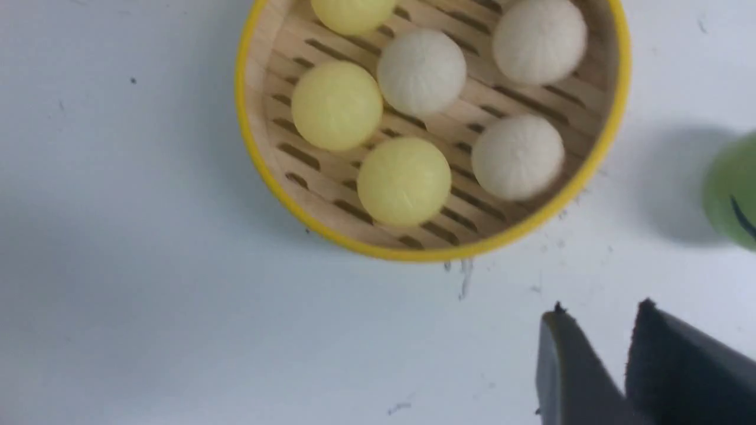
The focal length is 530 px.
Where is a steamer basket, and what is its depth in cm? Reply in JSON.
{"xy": [308, 175], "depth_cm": 34.5}
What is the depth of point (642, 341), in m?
0.10
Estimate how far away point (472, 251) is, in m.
0.29
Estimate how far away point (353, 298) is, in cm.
36.5
